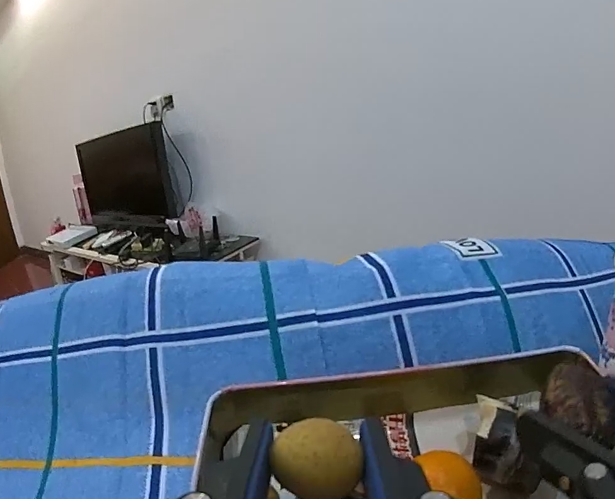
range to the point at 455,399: 19 cm
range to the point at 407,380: 17 cm
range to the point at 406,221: 121 cm
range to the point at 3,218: 325 cm
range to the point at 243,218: 158 cm
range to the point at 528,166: 95 cm
